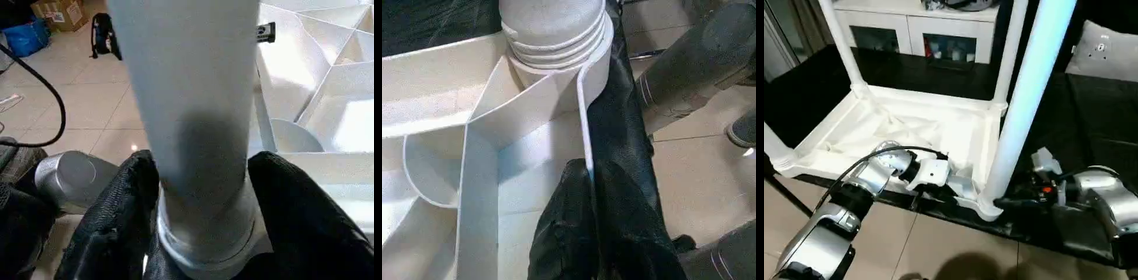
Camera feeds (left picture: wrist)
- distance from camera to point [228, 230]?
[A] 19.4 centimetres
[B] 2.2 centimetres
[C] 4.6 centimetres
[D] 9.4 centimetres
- D
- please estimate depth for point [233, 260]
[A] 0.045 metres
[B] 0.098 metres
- B
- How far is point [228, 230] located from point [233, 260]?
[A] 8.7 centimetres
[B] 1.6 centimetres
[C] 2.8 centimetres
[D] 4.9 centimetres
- B
